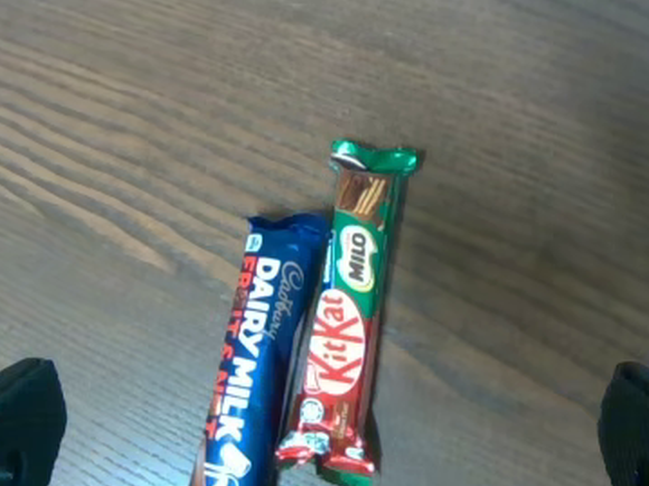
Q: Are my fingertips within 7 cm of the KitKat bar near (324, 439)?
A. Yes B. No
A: B
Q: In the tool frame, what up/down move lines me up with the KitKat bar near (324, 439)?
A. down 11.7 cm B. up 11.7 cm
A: A
